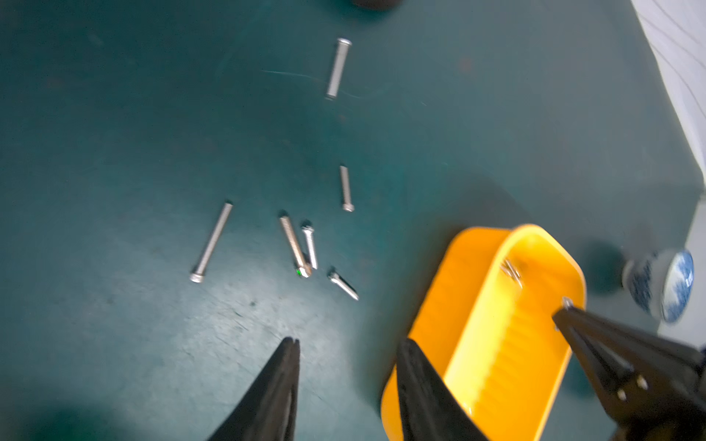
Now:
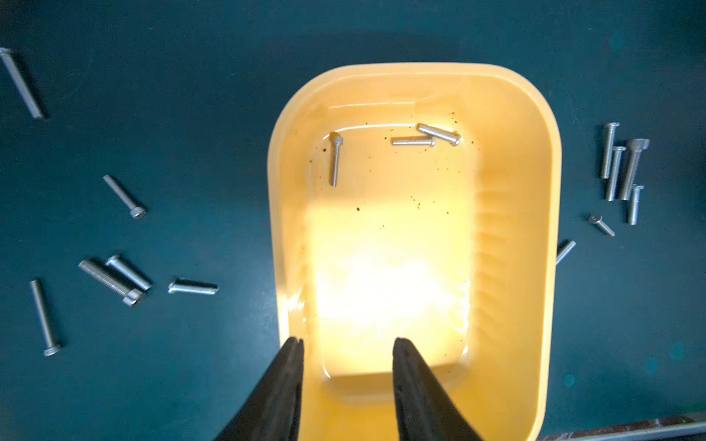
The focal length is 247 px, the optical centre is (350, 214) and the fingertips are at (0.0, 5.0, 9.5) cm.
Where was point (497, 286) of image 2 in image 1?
[507, 379]
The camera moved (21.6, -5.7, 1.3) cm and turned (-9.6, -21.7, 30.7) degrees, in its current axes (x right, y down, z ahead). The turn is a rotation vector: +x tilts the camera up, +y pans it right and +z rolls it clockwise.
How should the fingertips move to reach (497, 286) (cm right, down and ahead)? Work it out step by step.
Same point in image 1: (507, 379)
Lens distortion: small
With the camera's turn undone = (507, 379) rotated by (9.6, 21.7, -30.7) degrees = (757, 220)
Parallax in x = 757 - 497 = 260 px
Pixels from centre = 757 - 350 = 407 px
Depth = (focal length × move right - pixels from centre × move ahead) / parallax = (247 × 21.6 - 407 × 1.3) / 260 = (5335.2 - 529.1) / 260 = 4806.1 / 260 = 18.5 cm
Right of the camera ≈ 11.1 cm
Down from the camera ≈ 5.1 cm
Offset = (right, down, depth) - fingertips = (11.1, 5.1, 18.5) - (0.0, 5.0, 9.5) = (11.1, 0.1, 9.0) cm
Is that point where the fingertips would close? no
